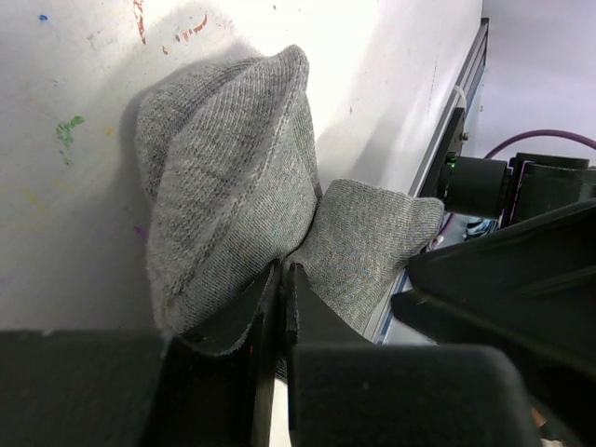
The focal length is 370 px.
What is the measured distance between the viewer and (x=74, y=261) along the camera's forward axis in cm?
7.5

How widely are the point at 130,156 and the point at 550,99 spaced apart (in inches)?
26.51

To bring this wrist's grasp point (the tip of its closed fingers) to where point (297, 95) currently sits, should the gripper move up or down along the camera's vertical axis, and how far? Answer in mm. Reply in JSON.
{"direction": "up", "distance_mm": 56}

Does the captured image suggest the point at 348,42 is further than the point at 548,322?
Yes

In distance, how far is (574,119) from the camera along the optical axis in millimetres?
568

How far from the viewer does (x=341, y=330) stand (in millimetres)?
81

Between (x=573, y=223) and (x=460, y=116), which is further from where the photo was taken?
(x=460, y=116)

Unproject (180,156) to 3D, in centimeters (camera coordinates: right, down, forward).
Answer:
(-2.9, -1.7, 9.0)

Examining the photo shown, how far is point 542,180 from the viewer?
320 mm

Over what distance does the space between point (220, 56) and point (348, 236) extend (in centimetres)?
8.4

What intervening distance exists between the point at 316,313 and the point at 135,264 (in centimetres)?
4.6

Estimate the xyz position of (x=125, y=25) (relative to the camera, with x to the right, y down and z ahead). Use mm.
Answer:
(-35, -40, 73)

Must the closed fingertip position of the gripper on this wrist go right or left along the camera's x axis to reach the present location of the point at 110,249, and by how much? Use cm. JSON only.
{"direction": "left", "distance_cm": 3.6}

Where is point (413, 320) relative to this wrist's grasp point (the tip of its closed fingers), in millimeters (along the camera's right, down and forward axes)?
(67, 32, 41)

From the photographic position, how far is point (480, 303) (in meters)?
0.136

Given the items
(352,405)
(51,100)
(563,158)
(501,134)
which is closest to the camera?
(352,405)

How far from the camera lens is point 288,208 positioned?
0.432 ft

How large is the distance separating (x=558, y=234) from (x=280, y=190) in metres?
0.108

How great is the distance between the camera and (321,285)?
0.145 meters

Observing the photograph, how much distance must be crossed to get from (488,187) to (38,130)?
37.6 centimetres

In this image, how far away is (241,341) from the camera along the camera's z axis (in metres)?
0.070

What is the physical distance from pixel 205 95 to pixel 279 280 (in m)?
0.063

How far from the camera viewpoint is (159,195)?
0.089 m

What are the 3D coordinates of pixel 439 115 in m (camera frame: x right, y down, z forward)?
(0.135, -0.104, 0.344)

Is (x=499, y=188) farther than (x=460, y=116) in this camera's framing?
No

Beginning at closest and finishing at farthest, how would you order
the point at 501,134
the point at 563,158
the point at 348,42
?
the point at 348,42, the point at 563,158, the point at 501,134

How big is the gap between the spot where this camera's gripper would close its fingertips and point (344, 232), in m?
0.030
